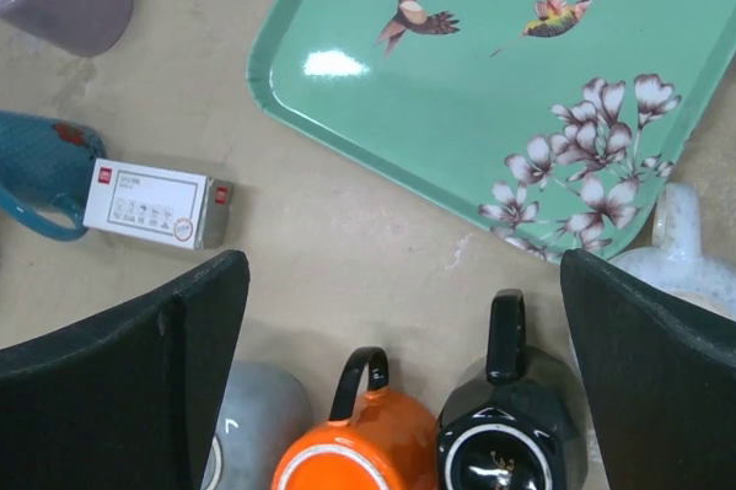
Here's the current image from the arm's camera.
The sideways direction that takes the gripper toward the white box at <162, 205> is left.
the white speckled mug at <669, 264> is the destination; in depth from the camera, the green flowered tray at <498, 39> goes closer
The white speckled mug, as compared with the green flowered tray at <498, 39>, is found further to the right in the image.
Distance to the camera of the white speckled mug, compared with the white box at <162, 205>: closer.
